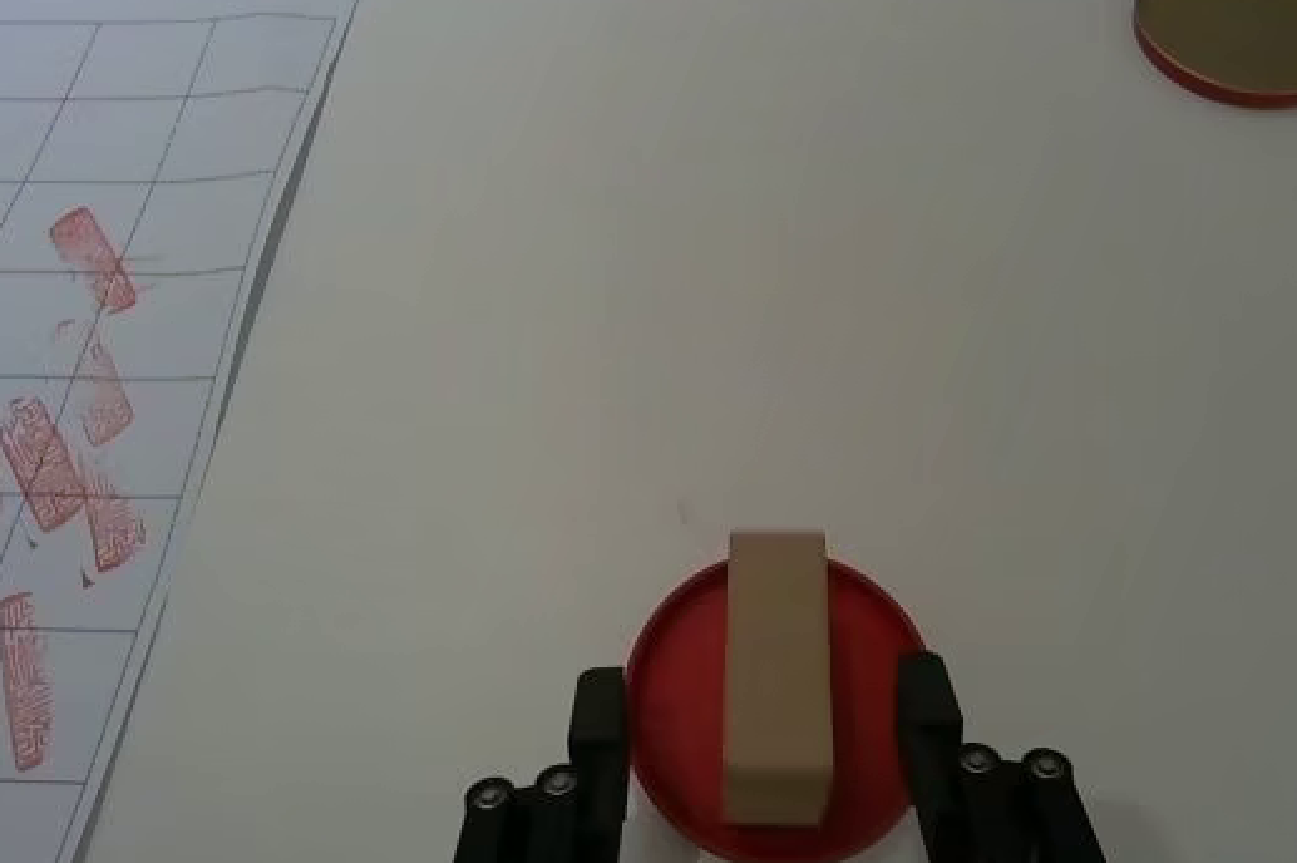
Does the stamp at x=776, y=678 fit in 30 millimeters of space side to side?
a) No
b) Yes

b

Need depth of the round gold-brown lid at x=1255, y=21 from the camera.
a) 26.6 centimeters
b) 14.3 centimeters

a

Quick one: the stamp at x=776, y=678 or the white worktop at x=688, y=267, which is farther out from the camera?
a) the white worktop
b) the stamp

a

